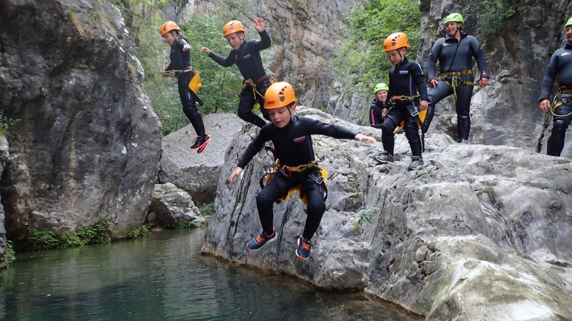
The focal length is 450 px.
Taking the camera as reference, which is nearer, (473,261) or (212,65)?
(473,261)

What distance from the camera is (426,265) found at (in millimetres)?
4977

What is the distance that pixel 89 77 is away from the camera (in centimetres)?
1299

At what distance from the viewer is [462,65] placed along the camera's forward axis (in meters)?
7.61

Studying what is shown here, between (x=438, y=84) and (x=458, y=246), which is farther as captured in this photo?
(x=438, y=84)

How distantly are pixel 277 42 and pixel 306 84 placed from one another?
4.21m

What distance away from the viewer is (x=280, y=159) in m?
5.74

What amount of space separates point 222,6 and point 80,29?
19.4 metres

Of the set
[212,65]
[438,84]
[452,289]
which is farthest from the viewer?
[212,65]

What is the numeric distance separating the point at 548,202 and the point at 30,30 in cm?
1213

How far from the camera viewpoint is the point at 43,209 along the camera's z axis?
12625mm

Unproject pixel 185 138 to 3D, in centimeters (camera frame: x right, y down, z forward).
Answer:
(-434, -94, 1961)

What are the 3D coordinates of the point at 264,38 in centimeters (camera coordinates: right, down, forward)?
(-35, -193, 715)

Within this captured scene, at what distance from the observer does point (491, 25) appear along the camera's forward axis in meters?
11.6

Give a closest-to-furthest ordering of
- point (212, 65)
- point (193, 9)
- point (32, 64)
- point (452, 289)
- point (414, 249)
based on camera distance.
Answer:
point (452, 289) → point (414, 249) → point (32, 64) → point (212, 65) → point (193, 9)

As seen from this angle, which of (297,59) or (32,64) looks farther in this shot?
(297,59)

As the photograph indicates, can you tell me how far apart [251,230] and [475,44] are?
16.5ft

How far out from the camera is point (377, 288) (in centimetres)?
586

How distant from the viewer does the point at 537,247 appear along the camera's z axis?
18.3 ft

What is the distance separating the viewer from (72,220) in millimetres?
13258

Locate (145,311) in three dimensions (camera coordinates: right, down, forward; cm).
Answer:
(-180, 194, 580)

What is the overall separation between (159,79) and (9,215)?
11.9m

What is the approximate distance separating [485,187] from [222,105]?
1690 centimetres
